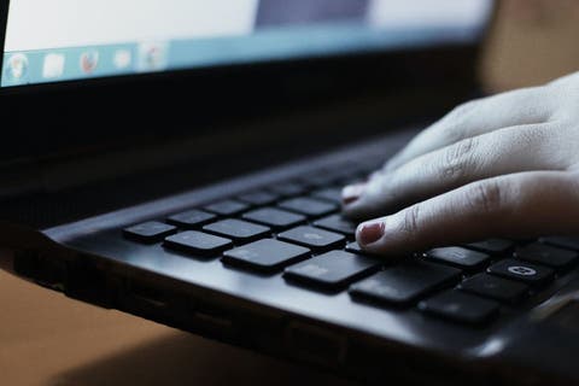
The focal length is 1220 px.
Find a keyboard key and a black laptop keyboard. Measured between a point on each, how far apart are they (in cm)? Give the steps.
Keyboard key: pixel (404, 282), depth: about 30.2 cm
Black laptop keyboard: pixel (340, 264), depth: about 31.1 cm
Difference across the image: about 1.7 cm
Depth difference = 31.1 - 30.2 = 0.9 cm
Straight-line distance = sqrt(difference across the image^2 + depth difference^2) = sqrt(1.7^2 + 0.9^2) = 1.9 cm
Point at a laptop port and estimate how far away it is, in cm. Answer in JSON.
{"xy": [316, 344], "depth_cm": 28.2}
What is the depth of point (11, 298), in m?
0.376
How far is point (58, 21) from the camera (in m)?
0.352
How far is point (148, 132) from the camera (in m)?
0.406
